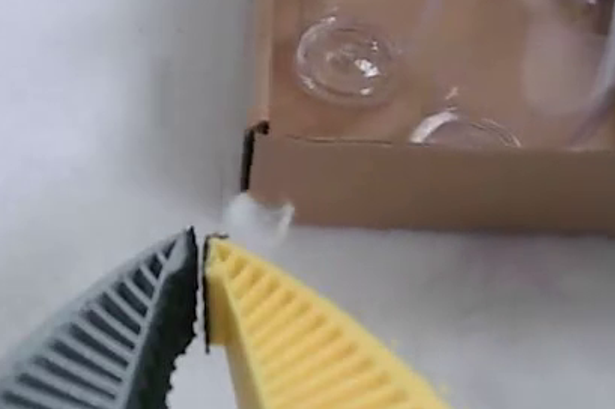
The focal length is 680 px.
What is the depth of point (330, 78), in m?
0.299
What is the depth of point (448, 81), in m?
0.303
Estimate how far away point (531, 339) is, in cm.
23.6
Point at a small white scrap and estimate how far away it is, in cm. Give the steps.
Pixel: (254, 218)
Endpoints: (223, 215), (288, 231)
Span in pixels = sqrt((288 - 223)**2 + (231 - 215)**2) = 67 px
Actual span ~ 2.5 cm
Distance = focal length * actual span / span in pixels = 680 * 2.5 / 67 = 25.4 cm
